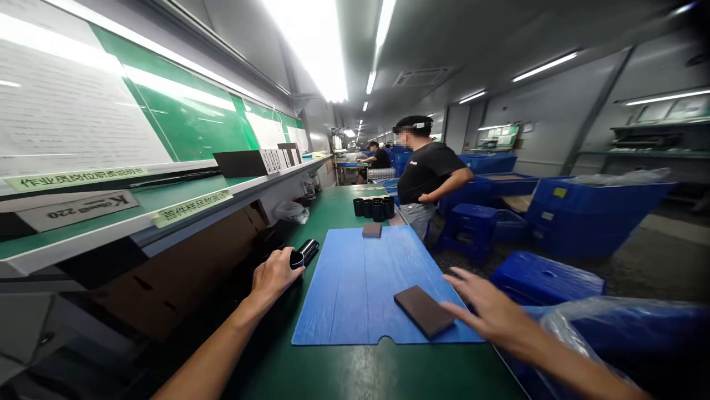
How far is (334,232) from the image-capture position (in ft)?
2.46

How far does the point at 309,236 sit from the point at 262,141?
65.6 centimetres

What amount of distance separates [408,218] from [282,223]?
2.870 feet

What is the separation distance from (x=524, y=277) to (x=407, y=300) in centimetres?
83.3

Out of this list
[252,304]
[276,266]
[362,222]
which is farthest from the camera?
[362,222]

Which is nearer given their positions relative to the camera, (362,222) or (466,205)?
(362,222)

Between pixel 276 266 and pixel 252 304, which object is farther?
pixel 276 266

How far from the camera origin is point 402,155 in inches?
199.41

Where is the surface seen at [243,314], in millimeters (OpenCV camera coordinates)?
(-179, 250, 282)

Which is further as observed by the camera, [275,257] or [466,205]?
[466,205]

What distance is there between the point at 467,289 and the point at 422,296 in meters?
0.12

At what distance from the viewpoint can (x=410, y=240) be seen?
25.60 inches

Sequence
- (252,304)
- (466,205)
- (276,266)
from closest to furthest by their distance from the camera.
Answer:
1. (252,304)
2. (276,266)
3. (466,205)

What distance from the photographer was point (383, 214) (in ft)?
2.63

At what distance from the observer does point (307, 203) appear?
3.738ft

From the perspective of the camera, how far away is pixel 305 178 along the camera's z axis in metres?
1.35

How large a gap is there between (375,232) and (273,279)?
1.409 feet

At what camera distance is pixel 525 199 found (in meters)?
2.83

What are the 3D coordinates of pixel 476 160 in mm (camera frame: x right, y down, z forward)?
(1921, -797, 2655)

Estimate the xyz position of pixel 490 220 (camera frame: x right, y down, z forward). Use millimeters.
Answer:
(1255, 252, 1555)

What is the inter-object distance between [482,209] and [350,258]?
157.0 centimetres

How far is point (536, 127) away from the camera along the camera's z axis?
4.54 metres

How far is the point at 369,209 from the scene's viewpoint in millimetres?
850
